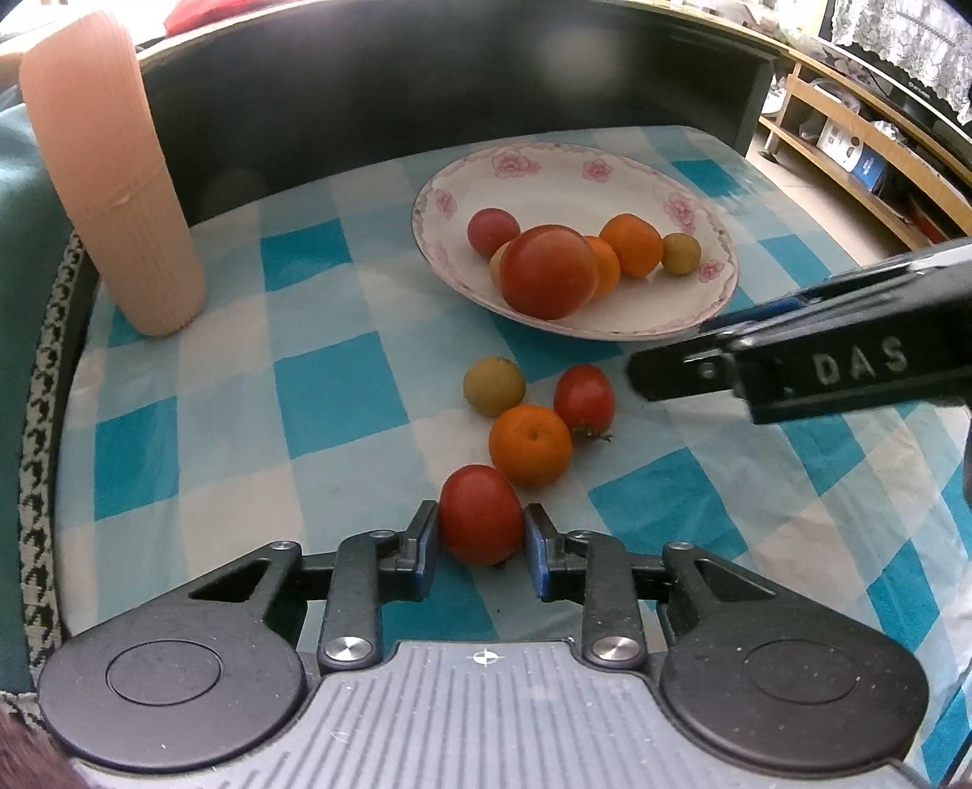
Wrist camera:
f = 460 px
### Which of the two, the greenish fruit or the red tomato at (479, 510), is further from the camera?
the greenish fruit

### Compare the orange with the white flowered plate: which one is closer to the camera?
the orange

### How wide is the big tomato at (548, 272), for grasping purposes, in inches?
1.6 inches

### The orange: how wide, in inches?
1.2 inches

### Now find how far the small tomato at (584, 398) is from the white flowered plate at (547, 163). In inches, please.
7.5 inches

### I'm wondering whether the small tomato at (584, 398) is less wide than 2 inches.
yes

